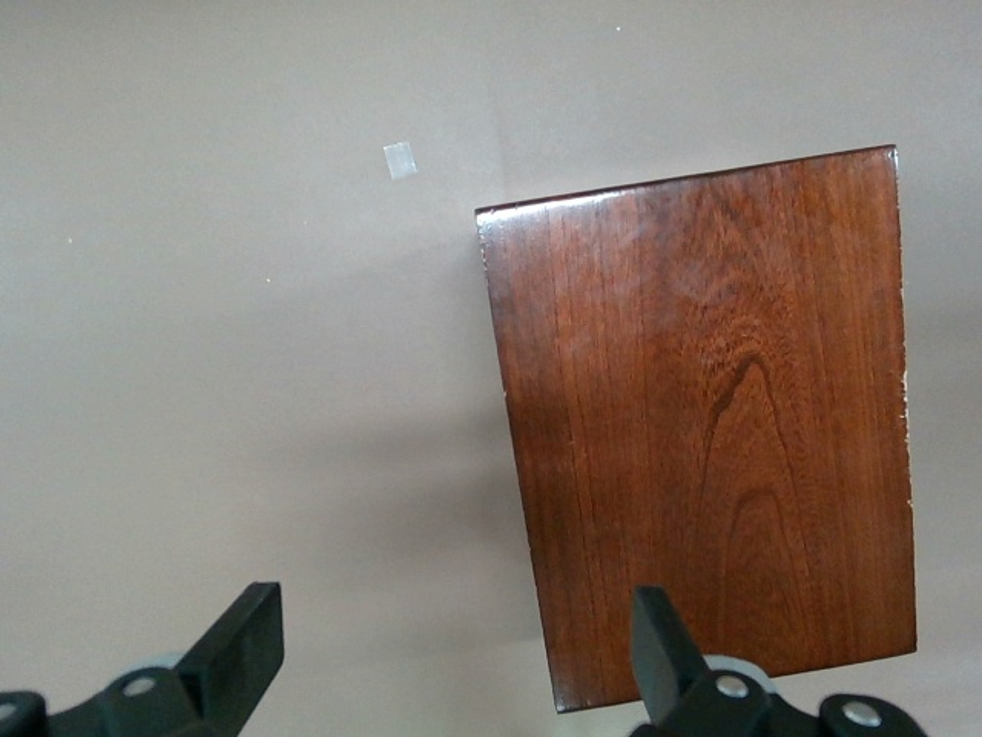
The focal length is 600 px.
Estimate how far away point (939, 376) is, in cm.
59.6
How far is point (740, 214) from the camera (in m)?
0.355
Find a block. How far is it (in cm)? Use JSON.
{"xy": [700, 329], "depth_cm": 36.5}
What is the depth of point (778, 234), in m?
0.357
